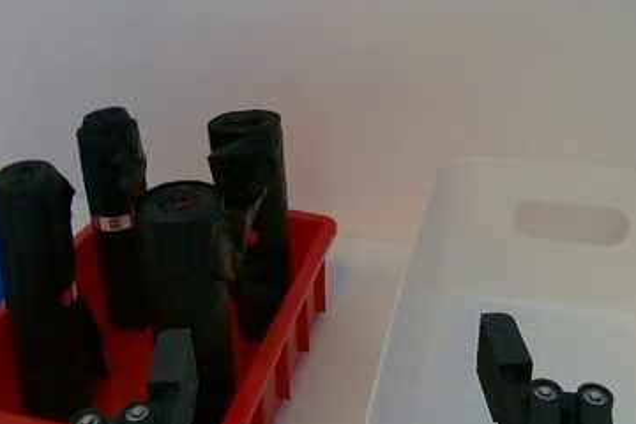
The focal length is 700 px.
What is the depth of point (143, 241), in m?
0.337
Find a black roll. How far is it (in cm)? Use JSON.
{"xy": [59, 347], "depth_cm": 39.5}
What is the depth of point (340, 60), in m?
0.568
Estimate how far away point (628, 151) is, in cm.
53.4
